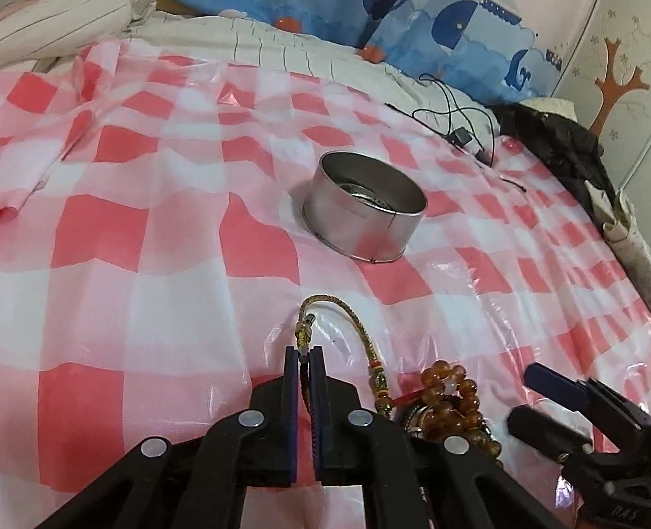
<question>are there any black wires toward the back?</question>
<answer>yes, there are</answer>
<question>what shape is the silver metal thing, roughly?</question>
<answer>a short cylinder</answer>
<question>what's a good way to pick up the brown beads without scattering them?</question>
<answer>grip the bunch gently together</answer>
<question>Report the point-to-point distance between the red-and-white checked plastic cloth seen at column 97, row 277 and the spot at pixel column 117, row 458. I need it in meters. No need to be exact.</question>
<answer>0.09</answer>
